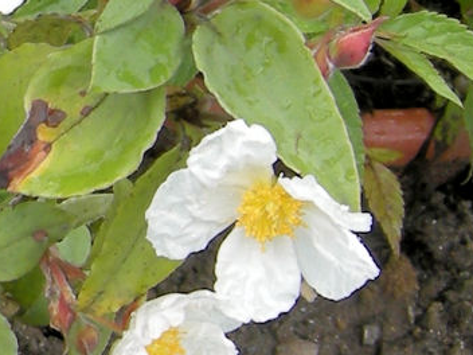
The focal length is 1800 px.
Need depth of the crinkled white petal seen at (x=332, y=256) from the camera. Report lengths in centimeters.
Looks like 43.7 cm.
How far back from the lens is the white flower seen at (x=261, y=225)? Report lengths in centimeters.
It's 44.6 cm away.
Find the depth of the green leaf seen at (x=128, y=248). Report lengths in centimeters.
Maybe 46.0 cm.
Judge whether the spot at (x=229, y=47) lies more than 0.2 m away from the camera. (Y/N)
Y
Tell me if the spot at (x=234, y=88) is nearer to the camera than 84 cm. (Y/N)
Y
